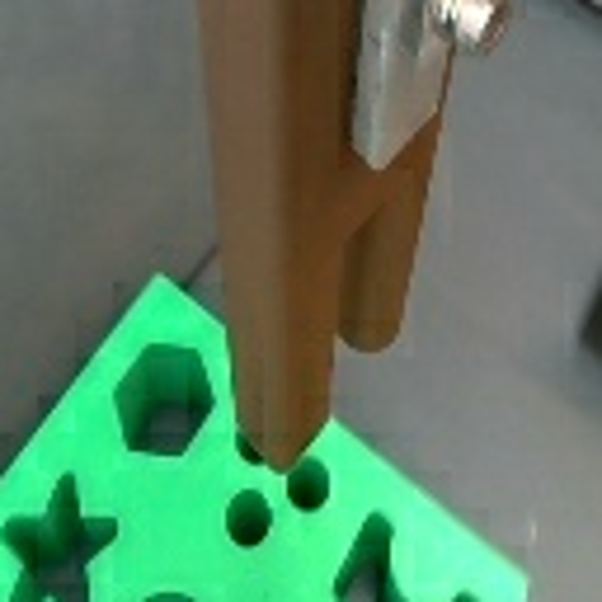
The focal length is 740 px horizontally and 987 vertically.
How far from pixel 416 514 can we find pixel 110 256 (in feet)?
0.689

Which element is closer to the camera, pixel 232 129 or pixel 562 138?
pixel 232 129

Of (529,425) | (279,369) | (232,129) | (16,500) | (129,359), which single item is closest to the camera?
(232,129)

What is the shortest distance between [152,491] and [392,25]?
10.82 inches

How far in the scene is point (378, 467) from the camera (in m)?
0.372

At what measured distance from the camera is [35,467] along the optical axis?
1.216ft

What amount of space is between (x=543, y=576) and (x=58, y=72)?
1.113ft

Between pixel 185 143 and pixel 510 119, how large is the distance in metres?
0.241

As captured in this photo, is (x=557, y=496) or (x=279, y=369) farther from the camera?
(x=557, y=496)

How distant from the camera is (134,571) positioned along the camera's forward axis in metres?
0.350

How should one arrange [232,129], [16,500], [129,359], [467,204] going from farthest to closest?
[467,204] → [129,359] → [16,500] → [232,129]

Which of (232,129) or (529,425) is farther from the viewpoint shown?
(529,425)

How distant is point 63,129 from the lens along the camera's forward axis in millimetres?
420

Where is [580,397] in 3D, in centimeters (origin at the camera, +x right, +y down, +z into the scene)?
(16.6, 4.2, 44.4)

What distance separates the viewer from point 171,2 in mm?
457

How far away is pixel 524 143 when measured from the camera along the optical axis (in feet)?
1.741

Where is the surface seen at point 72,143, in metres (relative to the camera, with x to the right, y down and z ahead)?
(-0.134, -0.069, 0.424)

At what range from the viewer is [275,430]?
8.19 inches

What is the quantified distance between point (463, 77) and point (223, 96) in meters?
0.452

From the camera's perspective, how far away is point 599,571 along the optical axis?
0.401 metres

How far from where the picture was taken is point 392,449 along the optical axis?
0.430m

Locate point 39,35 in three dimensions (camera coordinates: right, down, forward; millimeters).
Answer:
(-150, -115, 411)

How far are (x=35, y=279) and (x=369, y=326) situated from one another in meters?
0.255
